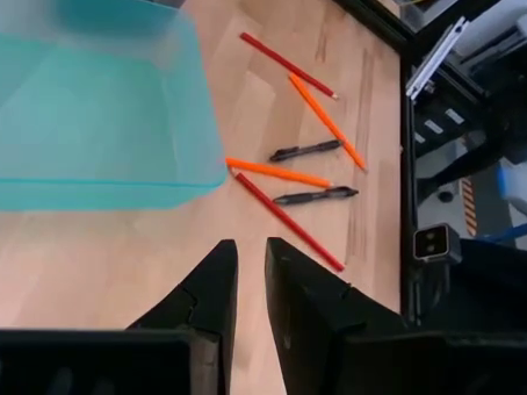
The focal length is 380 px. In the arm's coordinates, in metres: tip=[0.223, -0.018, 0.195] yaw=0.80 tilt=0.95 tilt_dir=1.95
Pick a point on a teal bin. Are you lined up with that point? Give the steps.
Teal bin: pixel (24, 102)
Spot straight below the gripper: (79, 333)
Error right in the picture: about -0.077 m
Error up in the picture: about 0.182 m
Picture right, in the arm's axes = (cos(yaw), sin(yaw)) = (cos(0.80), sin(0.80)) = (0.697, 0.717)
Picture up, in the arm's axes = (-sin(yaw), cos(yaw)) = (-0.717, 0.697)
Move = error right * picture right + error up * picture up = -0.077 * (0.697, 0.717) + 0.182 * (-0.717, 0.697) = (-0.184, 0.072) m
New position = tip + move = (0.223, -0.018) + (-0.184, 0.072) = (0.039, 0.054) m
Distance to move = sqrt((-0.184)^2 + 0.072^2) = 0.198 m
Lined up (within 0.02 m)? 0.198 >= 0.02, so no
